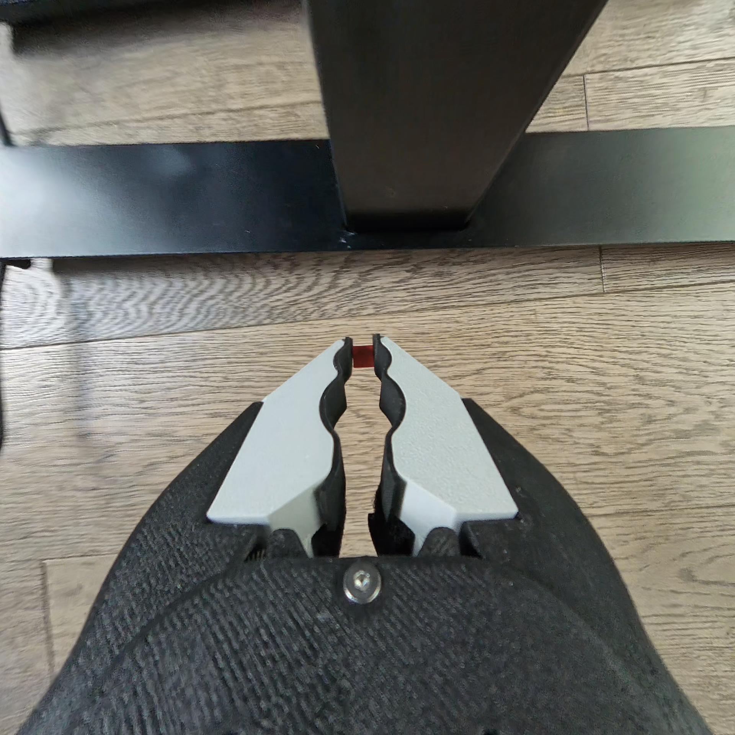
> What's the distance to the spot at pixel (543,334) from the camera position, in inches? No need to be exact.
9 in
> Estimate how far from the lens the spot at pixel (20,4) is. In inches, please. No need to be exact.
8 in
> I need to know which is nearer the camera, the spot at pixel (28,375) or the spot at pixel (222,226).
the spot at pixel (222,226)
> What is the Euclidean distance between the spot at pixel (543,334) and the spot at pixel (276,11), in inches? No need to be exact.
13 in
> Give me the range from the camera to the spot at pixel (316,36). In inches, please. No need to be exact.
3 in
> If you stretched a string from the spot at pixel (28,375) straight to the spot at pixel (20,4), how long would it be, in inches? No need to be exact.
10 in
